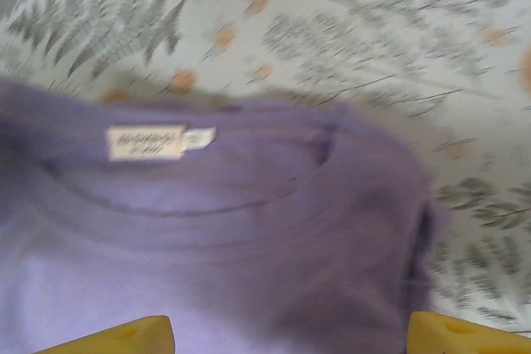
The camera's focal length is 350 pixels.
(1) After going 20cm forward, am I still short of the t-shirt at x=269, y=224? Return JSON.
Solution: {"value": false}
